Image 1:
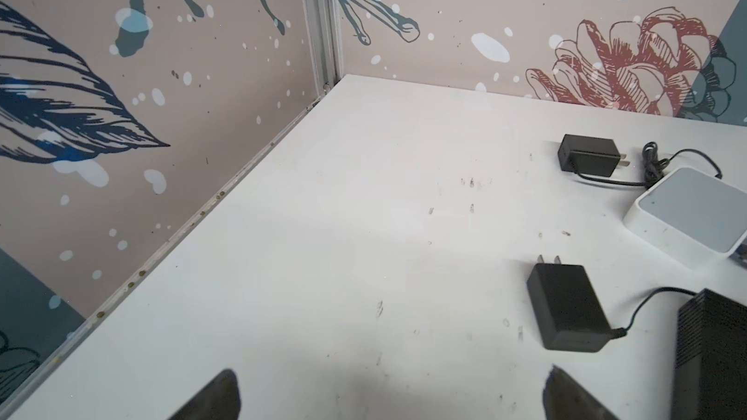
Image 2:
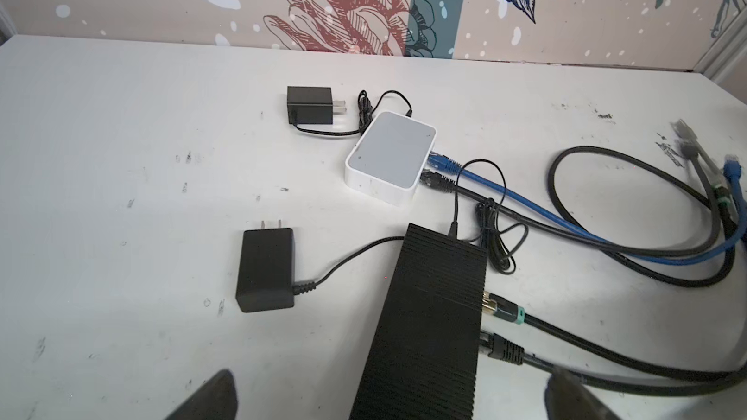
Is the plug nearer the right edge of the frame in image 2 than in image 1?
No.
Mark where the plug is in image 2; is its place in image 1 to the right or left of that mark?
Right.
